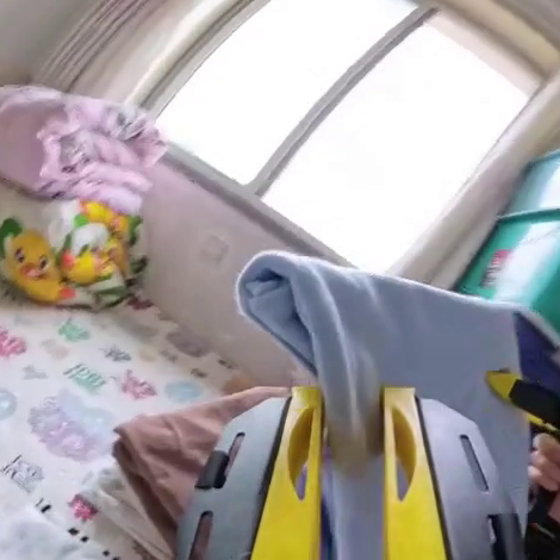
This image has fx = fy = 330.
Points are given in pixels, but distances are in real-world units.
Operator: Find the distance between pixel <485, 248> and pixel <99, 464>. Roughly is fine.
Robot: 120 cm
Operator: From this vantage point, how far off is pixel <73, 400>? Roughly is fine.
Robot: 62 cm
Operator: depth from camera for pixel <485, 248>
Roughly is fine.
Robot: 98 cm
Operator: Which one is deeper in the image, pixel <110, 350> or pixel <168, 285>?
Robot: pixel <168, 285>
Operator: Tell me how far into the scene pixel <95, 209> sits, measured from the camera. Roughly is fine.
Robot: 93 cm
Operator: In this picture, how far from the camera is pixel <125, 271>? Roughly is fine.
Robot: 117 cm
Operator: Less than 70 cm from the camera: is that where pixel <99, 464> is? (Y/N)
Robot: Y
